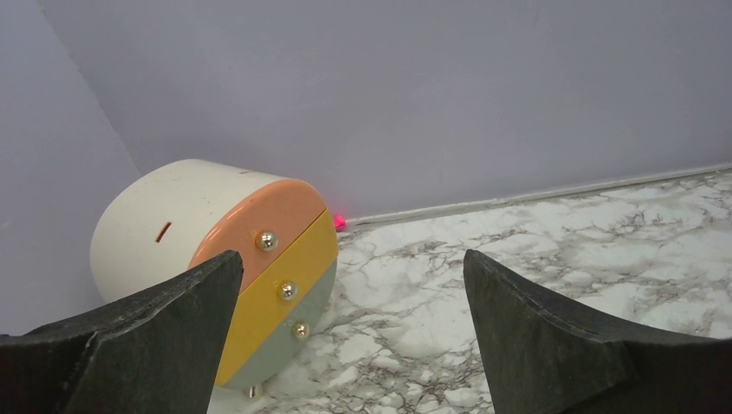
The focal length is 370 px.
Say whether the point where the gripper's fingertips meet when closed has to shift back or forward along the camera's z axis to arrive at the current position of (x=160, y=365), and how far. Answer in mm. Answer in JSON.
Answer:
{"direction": "back", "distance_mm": 59}

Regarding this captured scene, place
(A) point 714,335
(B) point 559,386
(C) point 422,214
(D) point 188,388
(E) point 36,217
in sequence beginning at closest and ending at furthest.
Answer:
(B) point 559,386 < (D) point 188,388 < (E) point 36,217 < (A) point 714,335 < (C) point 422,214

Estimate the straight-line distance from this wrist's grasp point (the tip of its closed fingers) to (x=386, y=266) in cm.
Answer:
48.4

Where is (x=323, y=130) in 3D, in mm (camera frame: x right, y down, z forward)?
(-77, -135, 627)

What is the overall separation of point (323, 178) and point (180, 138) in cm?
24.5

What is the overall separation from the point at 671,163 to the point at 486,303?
0.849m

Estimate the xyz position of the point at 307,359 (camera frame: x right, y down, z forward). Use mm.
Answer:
(-83, 200, 503)

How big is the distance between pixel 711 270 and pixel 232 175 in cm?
68.1

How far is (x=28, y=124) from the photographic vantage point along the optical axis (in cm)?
43.0

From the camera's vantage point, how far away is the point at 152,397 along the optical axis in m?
0.087

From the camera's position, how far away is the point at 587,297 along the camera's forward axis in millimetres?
531

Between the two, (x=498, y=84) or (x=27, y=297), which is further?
(x=498, y=84)

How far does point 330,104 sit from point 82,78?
35.8 cm

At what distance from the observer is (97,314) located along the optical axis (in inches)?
3.32

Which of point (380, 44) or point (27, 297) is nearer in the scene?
point (27, 297)

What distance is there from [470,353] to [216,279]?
0.436m

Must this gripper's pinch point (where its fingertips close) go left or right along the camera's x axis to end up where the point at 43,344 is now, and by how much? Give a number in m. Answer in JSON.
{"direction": "left", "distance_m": 0.044}

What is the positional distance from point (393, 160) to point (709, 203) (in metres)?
0.566

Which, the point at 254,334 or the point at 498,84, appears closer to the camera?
the point at 254,334

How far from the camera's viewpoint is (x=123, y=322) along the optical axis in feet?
0.257

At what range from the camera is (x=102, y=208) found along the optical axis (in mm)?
528

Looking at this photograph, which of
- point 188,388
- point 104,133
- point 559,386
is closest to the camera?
point 559,386

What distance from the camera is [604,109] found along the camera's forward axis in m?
0.654

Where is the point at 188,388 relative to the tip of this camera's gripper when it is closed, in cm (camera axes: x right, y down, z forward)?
(-4.4, 3.1, -4.5)

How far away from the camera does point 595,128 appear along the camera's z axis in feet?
2.220

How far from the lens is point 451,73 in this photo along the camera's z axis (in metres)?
0.591

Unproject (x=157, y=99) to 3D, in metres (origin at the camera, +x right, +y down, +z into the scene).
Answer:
(-0.325, -0.171, 0.569)
